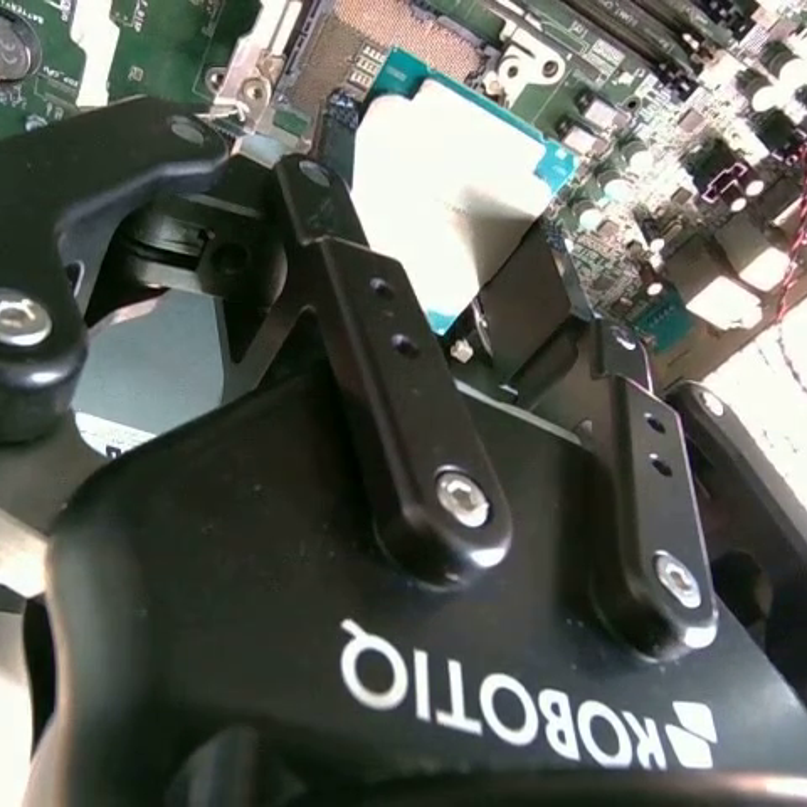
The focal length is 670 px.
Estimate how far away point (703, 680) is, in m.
0.07
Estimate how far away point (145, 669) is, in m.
0.05
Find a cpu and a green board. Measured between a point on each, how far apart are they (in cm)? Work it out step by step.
Cpu: pixel (456, 168), depth ≈ 12.7 cm
Green board: pixel (631, 152), depth ≈ 23.1 cm
Offset across the image ≈ 8.7 cm
Depth offset = 23.1 - 12.7 = 10.4 cm
Total distance = √(offset across the image² + depth offset²) = √(8.7² + 10.4²) = 13.6 cm
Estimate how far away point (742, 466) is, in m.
0.10
